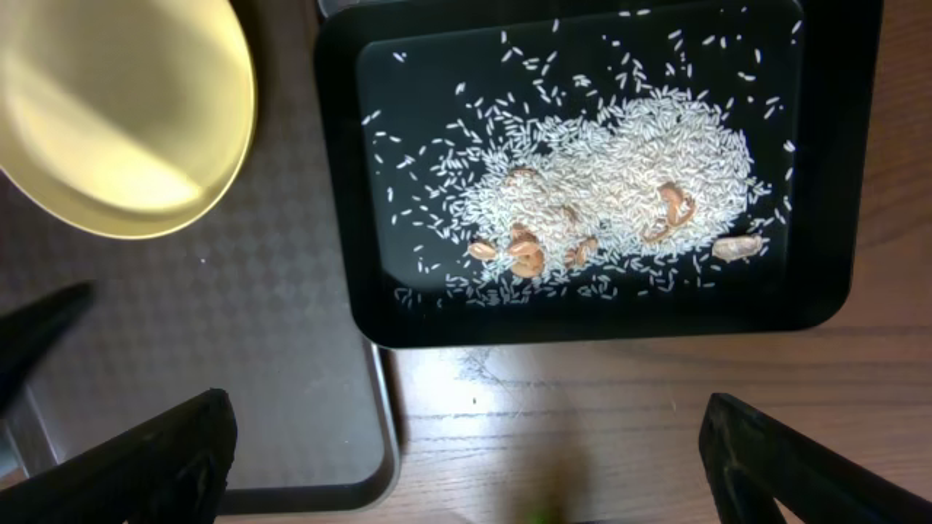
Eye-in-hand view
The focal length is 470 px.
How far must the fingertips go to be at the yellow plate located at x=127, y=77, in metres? ~0.323 metres
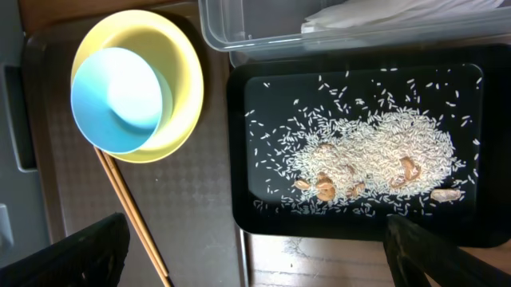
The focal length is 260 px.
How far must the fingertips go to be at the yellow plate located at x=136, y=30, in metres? ~0.319 metres
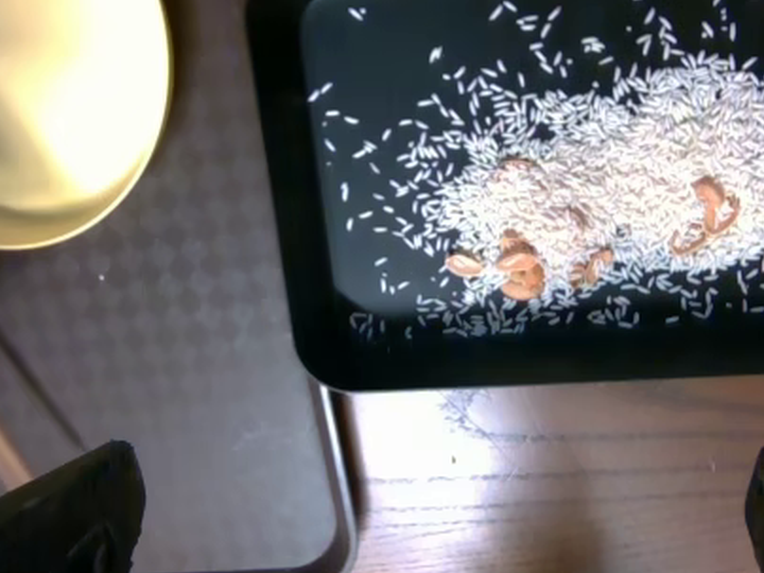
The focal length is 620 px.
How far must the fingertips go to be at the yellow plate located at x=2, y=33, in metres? ~0.322 metres
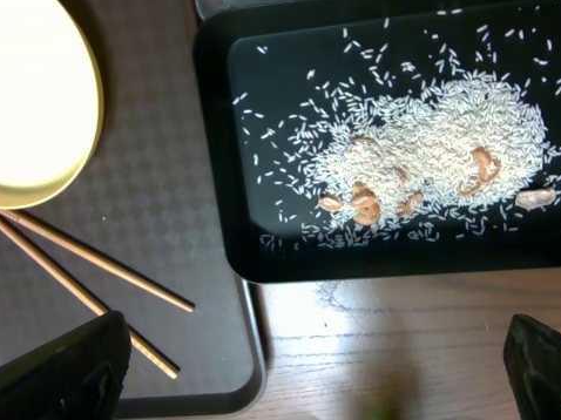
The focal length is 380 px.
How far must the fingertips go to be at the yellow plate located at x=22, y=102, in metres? ~0.332 metres
